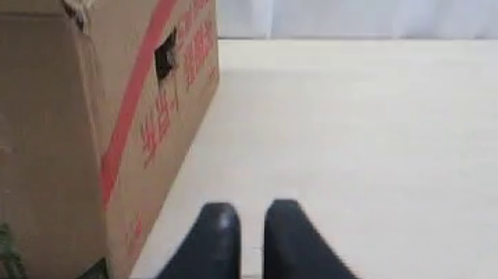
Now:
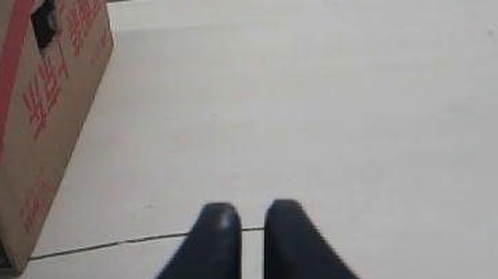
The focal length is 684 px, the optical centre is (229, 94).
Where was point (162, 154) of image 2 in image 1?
[258, 195]
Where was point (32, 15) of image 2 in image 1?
[156, 51]
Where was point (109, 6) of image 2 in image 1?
[219, 43]
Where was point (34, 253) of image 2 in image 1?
[132, 275]
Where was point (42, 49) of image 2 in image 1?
[160, 82]
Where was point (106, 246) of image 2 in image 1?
hidden
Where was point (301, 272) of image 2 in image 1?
on the gripper
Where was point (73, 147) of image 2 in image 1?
[174, 178]
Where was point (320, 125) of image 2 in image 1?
[420, 185]
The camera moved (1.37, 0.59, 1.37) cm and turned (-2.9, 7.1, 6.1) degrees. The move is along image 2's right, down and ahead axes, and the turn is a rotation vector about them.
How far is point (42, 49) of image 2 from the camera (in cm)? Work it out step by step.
Match in image 1: (160, 82)
Lens distortion: small
Without the rotation = (160, 82) rotated by (2.9, -7.1, -6.1) degrees = (70, 59)
Shift in x = 70 − 42 = 28 px
Pixels from centre = 70 − 229 = -159 px
Depth = (focal length × move right − pixels from centre × move ahead) / shift = (684 × 1.37 − (-159) × 1.37) / 28 = (937.08 − (-217.83)) / 28 = 1154.91 / 28 = 41.2 cm
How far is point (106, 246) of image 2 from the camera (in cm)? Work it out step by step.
Match in image 1: hidden, so can't triangulate
Depth by eye ≈ 40.4 cm
